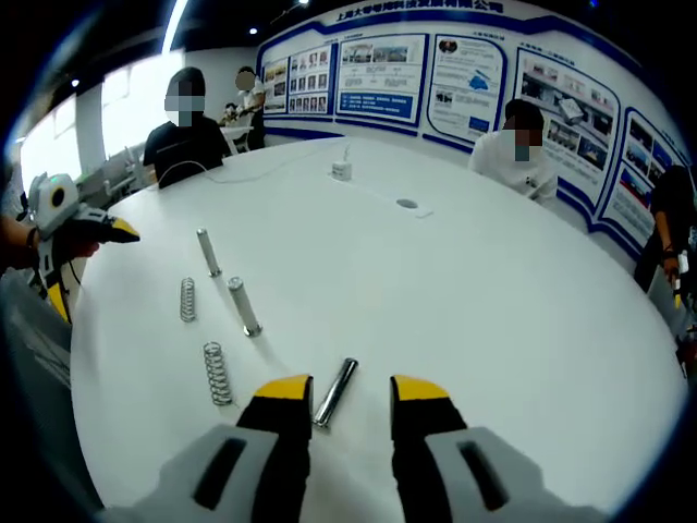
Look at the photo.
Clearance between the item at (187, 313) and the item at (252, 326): 6.3 centimetres
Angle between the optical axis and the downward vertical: 51 degrees
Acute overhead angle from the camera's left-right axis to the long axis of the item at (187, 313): 64 degrees
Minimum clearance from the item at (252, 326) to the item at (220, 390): 2.6 centimetres
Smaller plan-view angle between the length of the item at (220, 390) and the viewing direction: 31 degrees
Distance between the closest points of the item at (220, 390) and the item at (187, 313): 3.8 centimetres
